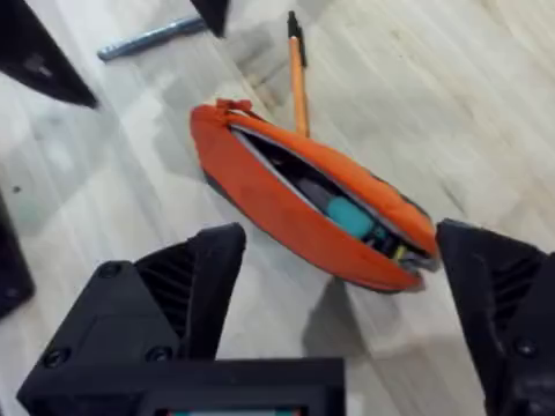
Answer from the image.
The longest side of the orange bag seen at (x=257, y=156) is approximately 8.6in.
Out of the orange pen seen at (x=298, y=61) and the orange bag seen at (x=257, y=156), the one further from the camera is the orange pen.
